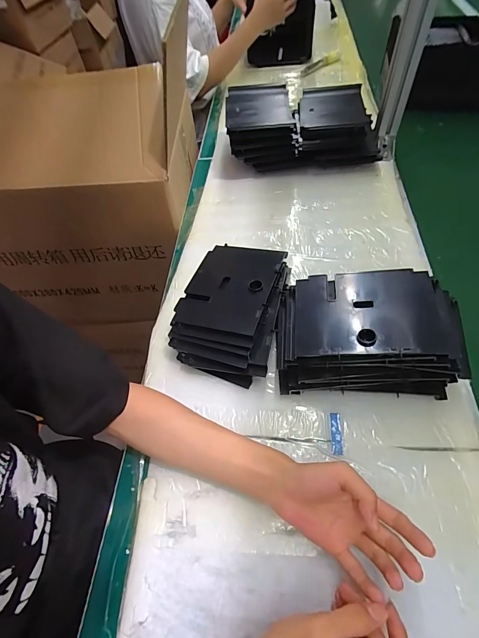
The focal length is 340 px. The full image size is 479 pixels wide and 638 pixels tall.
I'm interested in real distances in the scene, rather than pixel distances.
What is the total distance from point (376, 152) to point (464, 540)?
25.32 inches

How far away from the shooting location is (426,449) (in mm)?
388

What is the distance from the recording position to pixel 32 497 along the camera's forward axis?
1.053 feet

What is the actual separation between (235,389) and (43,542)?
258 mm

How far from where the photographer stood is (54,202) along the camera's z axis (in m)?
0.63

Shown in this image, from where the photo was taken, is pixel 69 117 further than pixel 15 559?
Yes

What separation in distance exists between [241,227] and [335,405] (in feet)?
1.21

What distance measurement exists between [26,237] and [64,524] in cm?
55.1

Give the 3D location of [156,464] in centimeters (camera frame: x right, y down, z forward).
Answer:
(-10.2, 17.9, 41.5)

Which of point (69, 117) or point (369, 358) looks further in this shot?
point (69, 117)

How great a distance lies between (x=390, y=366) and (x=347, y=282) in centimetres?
12.0

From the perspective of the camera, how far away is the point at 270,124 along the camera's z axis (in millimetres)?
634

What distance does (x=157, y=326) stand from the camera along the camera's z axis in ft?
1.75

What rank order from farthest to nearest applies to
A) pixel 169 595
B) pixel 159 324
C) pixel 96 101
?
1. pixel 96 101
2. pixel 159 324
3. pixel 169 595

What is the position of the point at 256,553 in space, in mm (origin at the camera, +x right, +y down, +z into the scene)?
(17, 244, 351)

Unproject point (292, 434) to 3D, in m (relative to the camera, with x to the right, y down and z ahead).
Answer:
(0.064, 0.142, 0.413)

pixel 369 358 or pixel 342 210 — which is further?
pixel 342 210

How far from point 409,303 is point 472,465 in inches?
7.53

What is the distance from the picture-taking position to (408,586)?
32.8 centimetres

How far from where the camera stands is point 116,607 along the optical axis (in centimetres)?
34.5

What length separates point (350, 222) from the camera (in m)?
0.61

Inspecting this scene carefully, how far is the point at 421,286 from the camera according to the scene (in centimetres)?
41.5

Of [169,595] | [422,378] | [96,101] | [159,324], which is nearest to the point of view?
[169,595]
